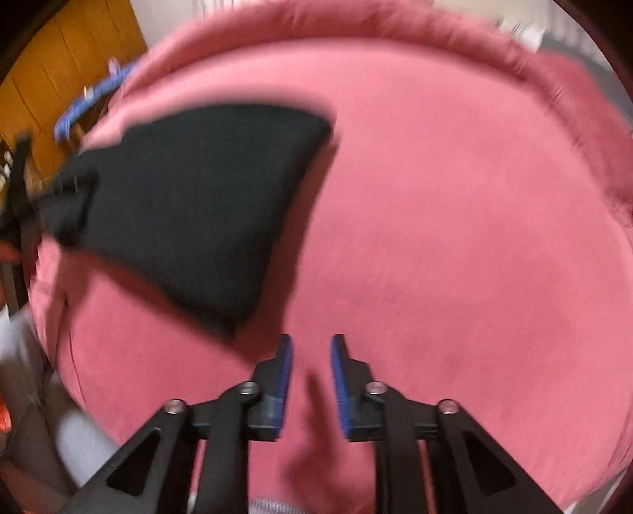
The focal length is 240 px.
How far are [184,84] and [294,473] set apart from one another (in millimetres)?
692

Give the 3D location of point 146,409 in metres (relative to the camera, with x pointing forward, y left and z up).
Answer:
(0.135, 0.125, -0.103)

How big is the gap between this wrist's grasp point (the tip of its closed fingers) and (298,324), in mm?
29

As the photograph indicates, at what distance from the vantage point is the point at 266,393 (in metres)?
0.074

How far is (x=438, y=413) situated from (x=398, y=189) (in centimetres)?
18.2

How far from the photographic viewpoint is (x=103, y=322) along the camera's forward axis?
16.1cm

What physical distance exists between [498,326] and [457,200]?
0.117 metres

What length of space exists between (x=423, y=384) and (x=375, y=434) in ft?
0.308

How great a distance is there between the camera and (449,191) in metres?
0.192

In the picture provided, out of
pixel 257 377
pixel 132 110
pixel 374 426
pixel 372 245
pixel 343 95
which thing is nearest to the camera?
pixel 374 426

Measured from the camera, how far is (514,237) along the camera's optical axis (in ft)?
0.555

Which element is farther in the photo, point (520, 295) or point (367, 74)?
point (367, 74)

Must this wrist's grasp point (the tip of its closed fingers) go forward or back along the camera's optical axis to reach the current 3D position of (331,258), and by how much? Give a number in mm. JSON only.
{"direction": "forward", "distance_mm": 45}

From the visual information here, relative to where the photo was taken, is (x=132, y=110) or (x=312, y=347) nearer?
(x=312, y=347)

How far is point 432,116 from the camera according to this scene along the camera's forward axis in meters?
0.241

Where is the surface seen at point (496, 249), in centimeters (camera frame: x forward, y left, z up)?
(16.7, -16.2, 2.3)

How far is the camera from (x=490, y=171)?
0.660ft

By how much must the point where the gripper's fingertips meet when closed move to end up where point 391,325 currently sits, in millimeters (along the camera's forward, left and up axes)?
(24, -52, 3)

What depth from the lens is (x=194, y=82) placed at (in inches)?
14.64

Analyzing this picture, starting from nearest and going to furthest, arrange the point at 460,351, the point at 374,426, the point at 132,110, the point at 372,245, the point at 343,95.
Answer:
the point at 374,426, the point at 460,351, the point at 372,245, the point at 343,95, the point at 132,110

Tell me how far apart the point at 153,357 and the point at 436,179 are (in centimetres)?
28.7

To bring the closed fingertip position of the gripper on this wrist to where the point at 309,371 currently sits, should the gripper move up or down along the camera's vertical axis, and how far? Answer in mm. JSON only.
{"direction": "down", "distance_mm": 23}

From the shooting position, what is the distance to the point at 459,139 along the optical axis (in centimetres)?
22.1

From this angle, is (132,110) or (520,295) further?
(132,110)

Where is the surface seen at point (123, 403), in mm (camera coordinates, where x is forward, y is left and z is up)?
(136, 154, -106)

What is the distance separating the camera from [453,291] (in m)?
0.158

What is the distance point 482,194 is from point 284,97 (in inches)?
11.04
